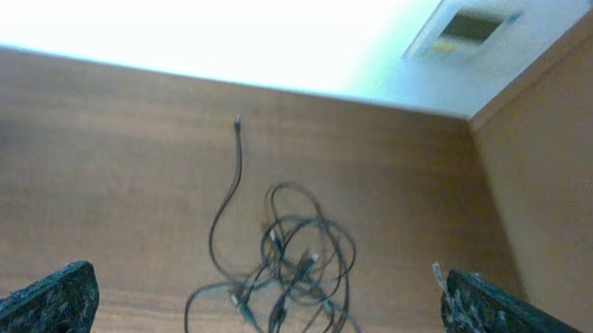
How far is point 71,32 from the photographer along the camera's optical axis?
1.859 feet

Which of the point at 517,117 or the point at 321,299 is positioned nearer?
the point at 321,299

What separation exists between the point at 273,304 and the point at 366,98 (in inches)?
17.29

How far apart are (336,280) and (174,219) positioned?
0.255m

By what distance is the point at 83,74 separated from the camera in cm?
59.4

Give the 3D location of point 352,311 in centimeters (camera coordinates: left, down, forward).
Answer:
(-8.0, 20.8, 53.5)

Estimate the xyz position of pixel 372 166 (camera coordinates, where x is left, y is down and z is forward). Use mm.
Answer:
(-138, -1, 670)

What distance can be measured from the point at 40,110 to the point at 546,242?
0.841 m

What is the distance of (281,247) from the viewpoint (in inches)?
21.63

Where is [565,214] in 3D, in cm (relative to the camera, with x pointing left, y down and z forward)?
(-41.9, 7.4, 59.2)

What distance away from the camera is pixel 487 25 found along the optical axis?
57.7cm

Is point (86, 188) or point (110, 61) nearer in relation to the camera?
point (86, 188)

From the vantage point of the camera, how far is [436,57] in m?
0.644

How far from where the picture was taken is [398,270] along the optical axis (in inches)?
23.11

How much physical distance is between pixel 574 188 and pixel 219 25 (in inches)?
24.10

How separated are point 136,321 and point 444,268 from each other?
0.471 m

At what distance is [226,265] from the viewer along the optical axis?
20.25 inches

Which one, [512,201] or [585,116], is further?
[512,201]

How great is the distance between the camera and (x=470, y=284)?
0.284ft

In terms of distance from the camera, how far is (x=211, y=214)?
1.781 ft

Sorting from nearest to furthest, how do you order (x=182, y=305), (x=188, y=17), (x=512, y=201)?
(x=182, y=305) < (x=188, y=17) < (x=512, y=201)

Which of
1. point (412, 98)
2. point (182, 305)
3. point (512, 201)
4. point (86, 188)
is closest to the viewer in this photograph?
point (182, 305)

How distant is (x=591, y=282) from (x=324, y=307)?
0.382 meters
